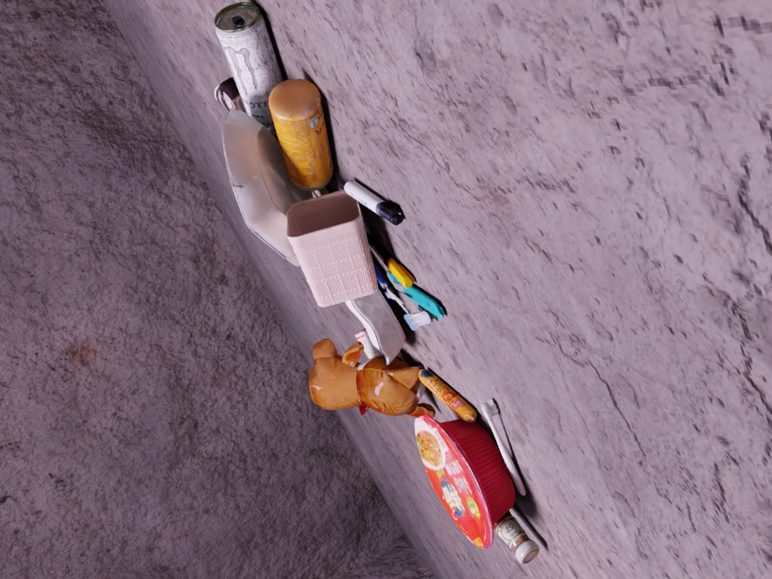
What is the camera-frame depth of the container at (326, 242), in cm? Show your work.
Edge pixels: (315, 197), (344, 302)
Physical size across the view ≈ 13.4 cm
Size in the image = √((344 - 315)² + (302 - 197)²) = 109 px
Focal length ≈ 740 px
Depth = focal length × physical size / size in the image = 740 × 13.4 / 109 = 91.0 cm
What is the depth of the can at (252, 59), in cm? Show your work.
Edge pixels: (226, 6), (273, 130)
Physical size across the view ≈ 16.1 cm
Size in the image = √((273 - 226)² + (130 - 6)²) = 133 px
Depth = focal length × physical size / size in the image = 740 × 16.1 / 133 = 89.6 cm
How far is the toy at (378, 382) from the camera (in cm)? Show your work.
Edge pixels: (309, 373), (420, 384)
Physical size across the view ≈ 17.8 cm
Size in the image = √((420 - 309)² + (384 - 373)²) = 112 px
Depth = focal length × physical size / size in the image = 740 × 17.8 / 112 = 117.6 cm
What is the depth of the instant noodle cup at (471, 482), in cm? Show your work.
Edge pixels: (428, 416), (487, 548)
Physical size across the view ≈ 19.4 cm
Size in the image = √((487 - 428)² + (548 - 416)²) = 145 px
Depth = focal length × physical size / size in the image = 740 × 19.4 / 145 = 99.0 cm
